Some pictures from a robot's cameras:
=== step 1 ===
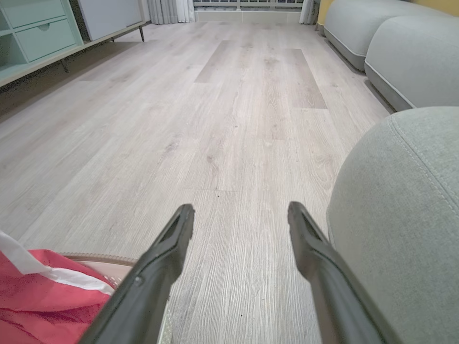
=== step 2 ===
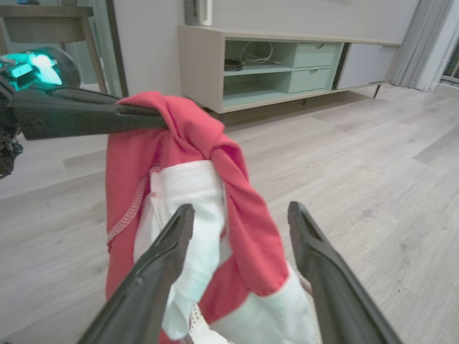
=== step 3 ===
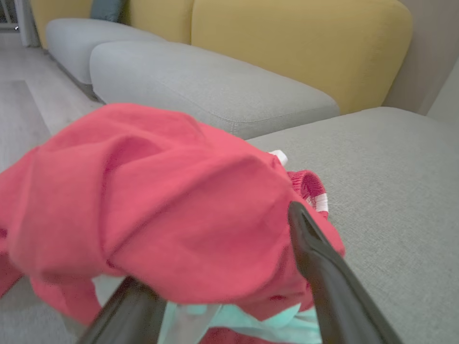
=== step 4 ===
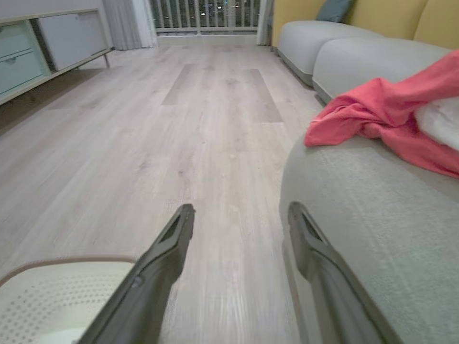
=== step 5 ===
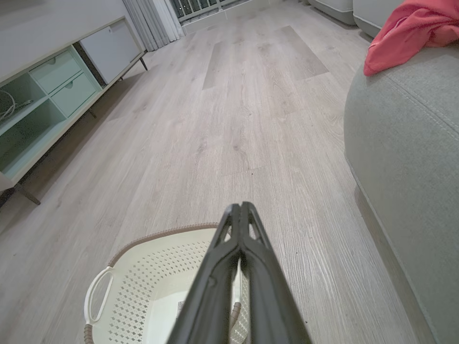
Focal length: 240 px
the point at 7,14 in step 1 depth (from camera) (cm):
107
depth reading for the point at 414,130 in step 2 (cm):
175
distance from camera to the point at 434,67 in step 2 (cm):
284
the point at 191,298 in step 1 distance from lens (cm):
49
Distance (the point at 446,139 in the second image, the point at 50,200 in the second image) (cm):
239
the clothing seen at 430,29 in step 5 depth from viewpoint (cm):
30
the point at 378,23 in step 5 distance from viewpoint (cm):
111
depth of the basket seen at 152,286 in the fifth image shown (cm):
59
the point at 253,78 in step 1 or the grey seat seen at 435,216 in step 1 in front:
grey seat seen at 435,216 in step 1
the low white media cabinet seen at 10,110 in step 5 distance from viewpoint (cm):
130
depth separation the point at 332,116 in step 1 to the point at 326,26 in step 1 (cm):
114
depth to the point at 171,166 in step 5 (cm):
104
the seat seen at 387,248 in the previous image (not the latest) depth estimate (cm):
24
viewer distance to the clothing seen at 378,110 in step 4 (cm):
33
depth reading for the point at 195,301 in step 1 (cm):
48
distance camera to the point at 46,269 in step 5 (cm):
83
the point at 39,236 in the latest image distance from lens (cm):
99
